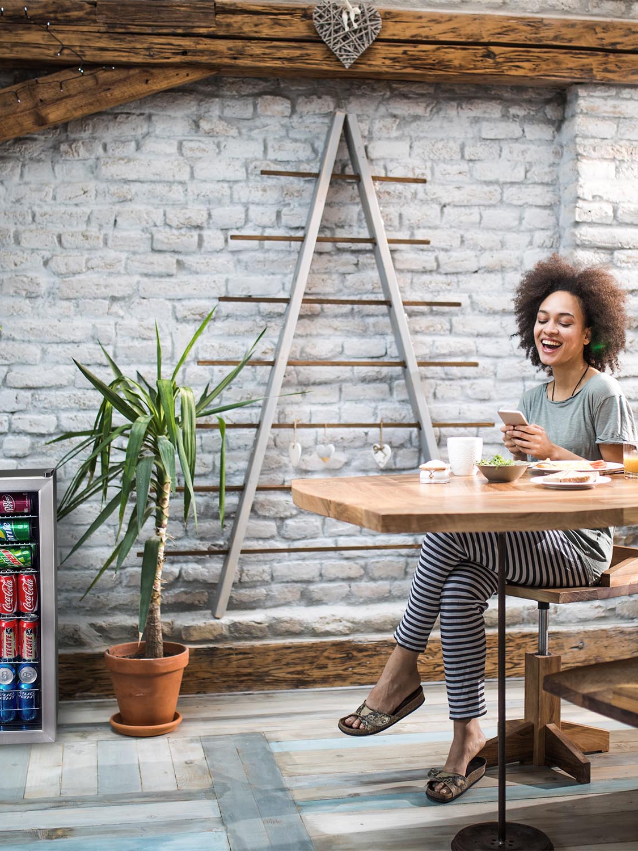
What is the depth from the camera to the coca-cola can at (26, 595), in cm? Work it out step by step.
Edges: (27, 572), (28, 613)
Physical size parallel to the image plane ≈ 14.0 cm
Size in pixels = √((28 − 27)² + (613 − 572)²) = 41 px
Focal length ≈ 900 px
Depth = focal length × physical size ÷ size in pixels = 900 × 14.0 ÷ 41 = 307.3 cm
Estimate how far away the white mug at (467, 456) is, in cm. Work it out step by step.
Edges: (464, 436), (464, 475)
Physical size parallel to the image plane ≈ 10.1 cm
Size in pixels = 475 − 436 = 39 px
Depth = focal length × physical size ÷ size in pixels = 900 × 10.1 ÷ 39 = 233.1 cm
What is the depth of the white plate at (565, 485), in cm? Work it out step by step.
Edges: (530, 482), (611, 481)
Physical size parallel to the image plane ≈ 19.0 cm
Size in pixels = √((611 − 530)² + (482 − 481)²) = 81 px
Depth = focal length × physical size ÷ size in pixels = 900 × 19.0 ÷ 81 = 211.1 cm
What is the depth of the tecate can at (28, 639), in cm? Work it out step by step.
Edges: (29, 617), (29, 661)
Physical size parallel to the image plane ≈ 14.9 cm
Size in pixels = 661 − 617 = 44 px
Depth = focal length × physical size ÷ size in pixels = 900 × 14.9 ÷ 44 = 304.8 cm
